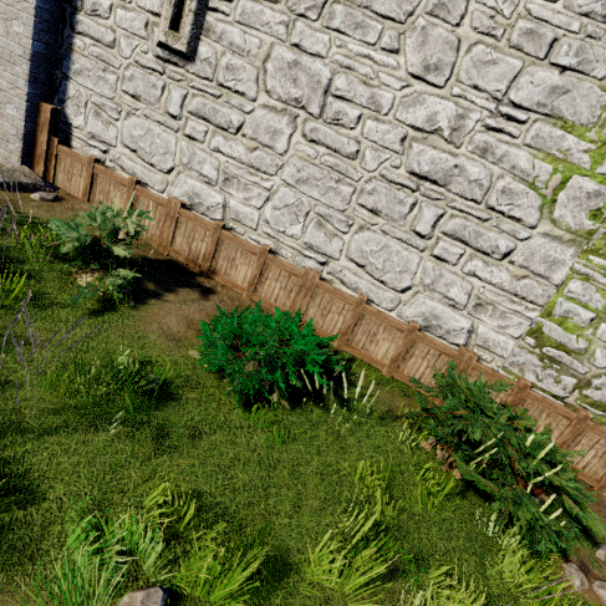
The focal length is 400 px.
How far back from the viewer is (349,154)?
21.0 feet

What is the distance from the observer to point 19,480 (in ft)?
12.4

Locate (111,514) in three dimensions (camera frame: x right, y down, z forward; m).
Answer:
(-1.68, 1.86, 3.78)

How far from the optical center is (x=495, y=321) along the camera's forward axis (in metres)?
6.45

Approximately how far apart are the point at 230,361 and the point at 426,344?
3349 mm

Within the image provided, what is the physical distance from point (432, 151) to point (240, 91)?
3426mm

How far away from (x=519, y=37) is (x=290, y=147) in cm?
372

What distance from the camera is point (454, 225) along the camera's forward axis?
618cm

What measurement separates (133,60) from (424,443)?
827cm

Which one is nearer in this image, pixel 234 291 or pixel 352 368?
pixel 352 368

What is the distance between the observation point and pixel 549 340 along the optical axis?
6209 millimetres

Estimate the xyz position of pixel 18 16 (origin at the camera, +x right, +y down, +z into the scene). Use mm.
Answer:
(-5118, -5178, 7227)

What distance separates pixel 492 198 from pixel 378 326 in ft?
9.22

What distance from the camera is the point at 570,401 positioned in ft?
21.0

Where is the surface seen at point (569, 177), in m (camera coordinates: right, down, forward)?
(3.85, -1.82, 5.39)

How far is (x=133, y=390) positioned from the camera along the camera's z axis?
480 cm

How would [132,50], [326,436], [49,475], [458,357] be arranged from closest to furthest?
[49,475]
[326,436]
[458,357]
[132,50]

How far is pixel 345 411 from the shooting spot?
6046 millimetres

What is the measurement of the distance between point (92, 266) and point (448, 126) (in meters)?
5.82

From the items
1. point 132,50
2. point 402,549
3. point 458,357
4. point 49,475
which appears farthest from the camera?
point 132,50

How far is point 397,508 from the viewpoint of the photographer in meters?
4.89

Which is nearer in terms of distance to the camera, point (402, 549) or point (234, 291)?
point (402, 549)
